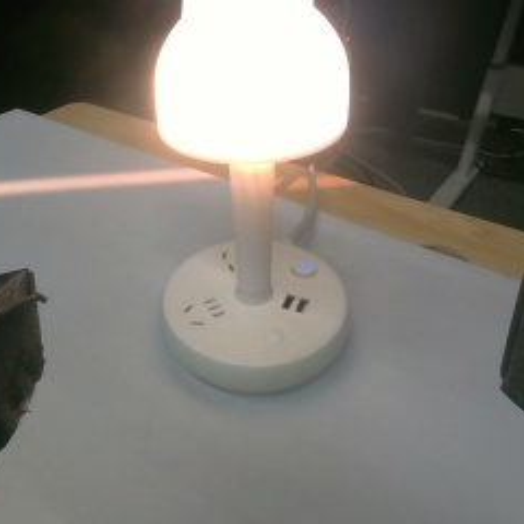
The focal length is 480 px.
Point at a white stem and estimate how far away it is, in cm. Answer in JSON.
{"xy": [249, 175], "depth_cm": 23.2}
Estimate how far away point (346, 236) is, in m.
0.39
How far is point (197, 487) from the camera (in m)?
0.23
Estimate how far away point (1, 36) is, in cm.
73.9
